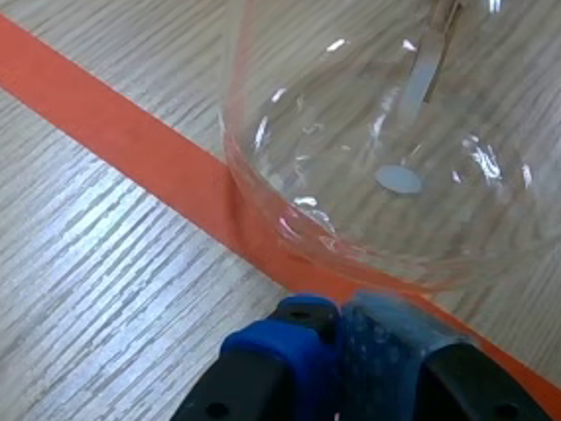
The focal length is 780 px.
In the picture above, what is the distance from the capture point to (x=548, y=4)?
0.255m

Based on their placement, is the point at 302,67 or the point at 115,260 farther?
the point at 302,67

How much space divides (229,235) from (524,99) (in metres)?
0.099

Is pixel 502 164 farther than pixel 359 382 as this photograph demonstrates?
Yes

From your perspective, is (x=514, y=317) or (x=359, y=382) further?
(x=514, y=317)

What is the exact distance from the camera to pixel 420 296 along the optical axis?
0.186 meters

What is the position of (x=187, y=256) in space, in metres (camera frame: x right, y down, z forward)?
(-0.022, 0.011, 0.186)

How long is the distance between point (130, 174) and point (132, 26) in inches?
2.15

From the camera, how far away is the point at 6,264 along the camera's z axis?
18.0 cm

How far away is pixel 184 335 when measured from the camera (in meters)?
0.173

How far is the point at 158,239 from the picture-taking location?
0.188 m

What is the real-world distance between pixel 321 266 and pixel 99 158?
64mm

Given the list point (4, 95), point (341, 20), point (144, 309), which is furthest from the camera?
point (341, 20)

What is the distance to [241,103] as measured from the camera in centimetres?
21.5

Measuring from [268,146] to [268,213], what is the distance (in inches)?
0.85

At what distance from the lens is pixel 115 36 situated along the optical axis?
8.97 inches

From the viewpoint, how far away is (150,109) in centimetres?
21.3

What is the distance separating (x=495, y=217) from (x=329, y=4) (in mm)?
83

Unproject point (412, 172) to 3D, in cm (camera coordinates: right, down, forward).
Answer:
(3.5, -1.0, 20.8)

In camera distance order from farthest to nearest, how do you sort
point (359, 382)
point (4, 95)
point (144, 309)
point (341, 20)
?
point (341, 20), point (4, 95), point (144, 309), point (359, 382)

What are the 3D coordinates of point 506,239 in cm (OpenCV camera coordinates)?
(5.8, 0.8, 19.9)

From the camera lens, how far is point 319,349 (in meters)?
0.114
